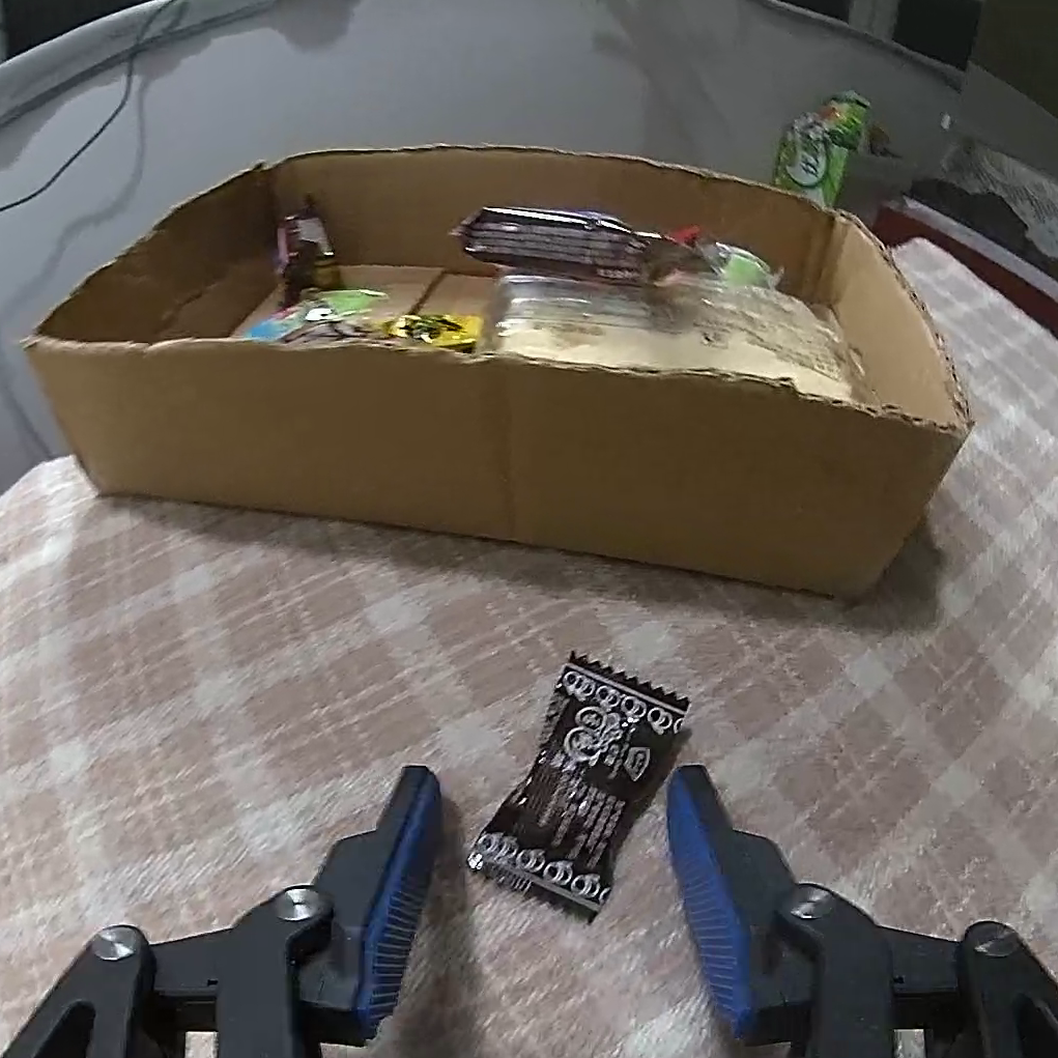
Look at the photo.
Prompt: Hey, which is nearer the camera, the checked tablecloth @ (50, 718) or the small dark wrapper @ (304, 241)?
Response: The checked tablecloth

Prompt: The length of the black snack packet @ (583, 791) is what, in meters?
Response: 0.051 m

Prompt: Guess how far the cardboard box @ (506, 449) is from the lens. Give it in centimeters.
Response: 13.6 cm

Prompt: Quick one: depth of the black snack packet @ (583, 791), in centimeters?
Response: 12.4 cm

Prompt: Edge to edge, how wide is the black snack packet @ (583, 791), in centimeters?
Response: 2.5 cm

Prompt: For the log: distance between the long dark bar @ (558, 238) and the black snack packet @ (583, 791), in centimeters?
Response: 15.2 cm

